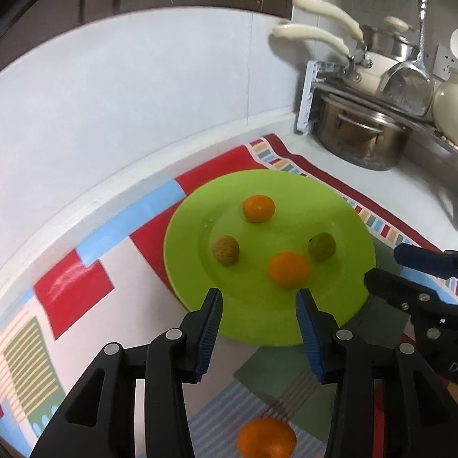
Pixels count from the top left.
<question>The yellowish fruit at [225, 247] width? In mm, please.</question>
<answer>My estimate is 25 millimeters.</answer>
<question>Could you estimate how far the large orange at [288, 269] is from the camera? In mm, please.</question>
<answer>Maybe 171 millimeters.</answer>
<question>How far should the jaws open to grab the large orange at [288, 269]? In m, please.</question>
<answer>Probably around 0.035 meters.</answer>
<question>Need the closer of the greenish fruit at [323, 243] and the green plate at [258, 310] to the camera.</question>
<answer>Closer: the green plate</answer>
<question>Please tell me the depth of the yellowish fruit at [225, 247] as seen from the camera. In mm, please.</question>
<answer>192 millimeters.</answer>
